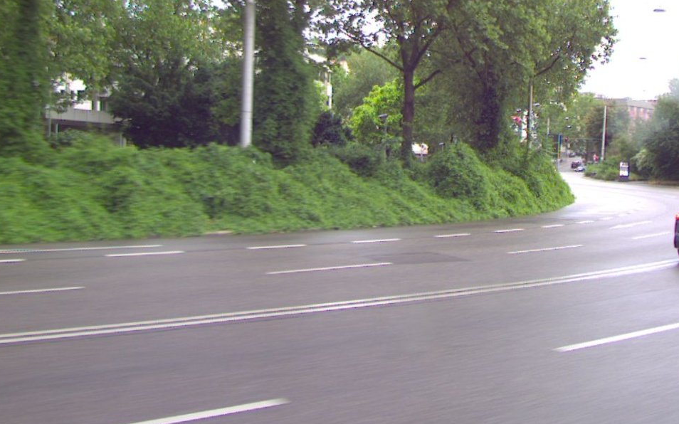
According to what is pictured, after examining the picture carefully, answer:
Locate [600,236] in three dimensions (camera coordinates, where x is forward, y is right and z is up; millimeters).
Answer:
(17564, 6611, -597)

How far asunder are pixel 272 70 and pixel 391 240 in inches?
420

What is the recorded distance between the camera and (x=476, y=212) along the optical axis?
2781 cm

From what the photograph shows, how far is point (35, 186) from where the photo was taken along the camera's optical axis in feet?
58.9

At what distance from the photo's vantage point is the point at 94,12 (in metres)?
50.9

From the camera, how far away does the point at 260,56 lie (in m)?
25.8

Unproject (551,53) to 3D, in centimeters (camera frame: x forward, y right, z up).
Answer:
(4071, 1258, 906)

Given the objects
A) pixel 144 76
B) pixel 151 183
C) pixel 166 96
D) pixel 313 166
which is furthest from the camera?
pixel 144 76

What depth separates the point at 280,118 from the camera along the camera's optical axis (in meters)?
24.9

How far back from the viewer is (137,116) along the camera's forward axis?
37354 millimetres

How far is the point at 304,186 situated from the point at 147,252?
9880mm

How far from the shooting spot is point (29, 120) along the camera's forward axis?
20254 millimetres

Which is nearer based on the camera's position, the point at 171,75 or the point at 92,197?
the point at 92,197

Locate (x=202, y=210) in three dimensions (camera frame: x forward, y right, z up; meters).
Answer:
(19.76, -3.82, 0.07)

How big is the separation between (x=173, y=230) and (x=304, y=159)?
647 cm

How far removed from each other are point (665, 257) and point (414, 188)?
45.4 ft

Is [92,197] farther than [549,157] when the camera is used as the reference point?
No

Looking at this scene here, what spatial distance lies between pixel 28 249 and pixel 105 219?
3688 millimetres

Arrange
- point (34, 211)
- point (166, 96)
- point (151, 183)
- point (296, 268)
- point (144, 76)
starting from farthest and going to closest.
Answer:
1. point (144, 76)
2. point (166, 96)
3. point (151, 183)
4. point (34, 211)
5. point (296, 268)

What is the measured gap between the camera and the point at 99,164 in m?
19.0

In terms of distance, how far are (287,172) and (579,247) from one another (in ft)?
35.9

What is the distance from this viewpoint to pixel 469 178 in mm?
28332

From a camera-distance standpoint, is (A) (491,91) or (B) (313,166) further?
(A) (491,91)
